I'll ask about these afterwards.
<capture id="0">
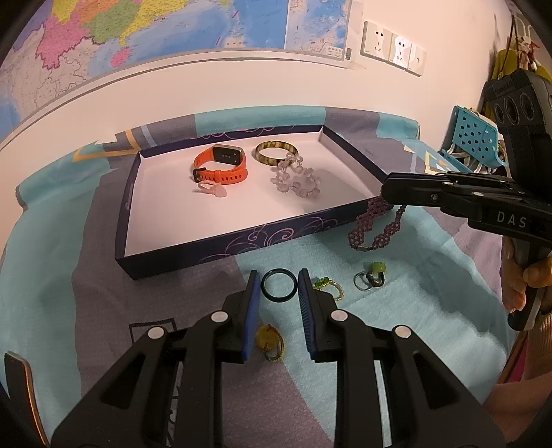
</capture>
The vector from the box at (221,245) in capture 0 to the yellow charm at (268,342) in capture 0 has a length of 81mm.
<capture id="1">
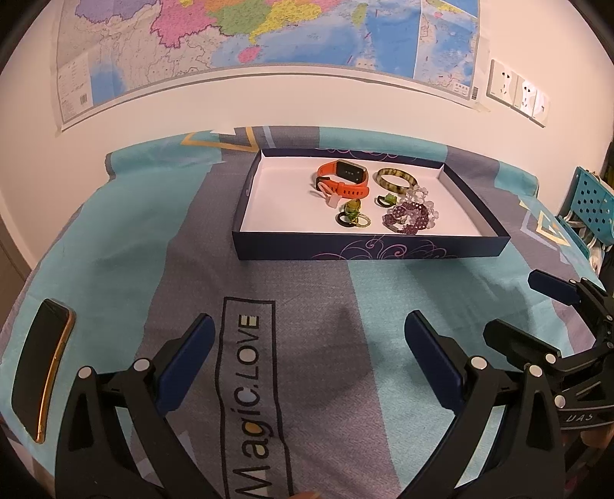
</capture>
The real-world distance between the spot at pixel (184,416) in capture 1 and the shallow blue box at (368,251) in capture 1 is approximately 190mm.
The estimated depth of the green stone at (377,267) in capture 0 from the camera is 171mm.
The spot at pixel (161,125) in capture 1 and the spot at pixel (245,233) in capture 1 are 349mm apart.
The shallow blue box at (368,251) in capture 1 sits 200mm from the camera.
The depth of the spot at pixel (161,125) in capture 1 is 334mm.
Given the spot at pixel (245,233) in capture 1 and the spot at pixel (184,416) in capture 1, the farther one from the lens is the spot at pixel (245,233) in capture 1.
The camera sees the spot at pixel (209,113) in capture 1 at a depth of 334mm.
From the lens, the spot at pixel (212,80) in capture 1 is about 296mm away.
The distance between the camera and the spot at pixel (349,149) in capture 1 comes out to 374mm.
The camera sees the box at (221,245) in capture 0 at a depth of 160mm.
